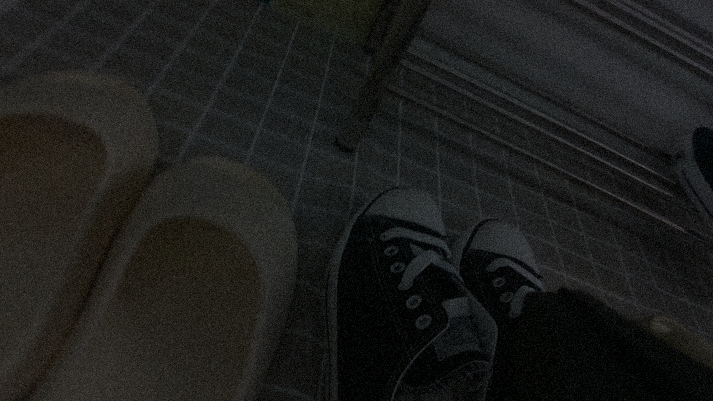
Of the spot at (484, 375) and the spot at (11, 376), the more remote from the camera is the spot at (484, 375).
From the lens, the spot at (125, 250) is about 24 cm away.
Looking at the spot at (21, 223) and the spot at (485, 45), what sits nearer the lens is the spot at (21, 223).
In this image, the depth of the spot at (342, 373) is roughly 29 cm.
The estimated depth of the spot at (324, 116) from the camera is 49 cm.
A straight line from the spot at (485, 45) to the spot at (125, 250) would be 56 cm long.
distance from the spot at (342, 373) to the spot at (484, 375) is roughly 8 cm
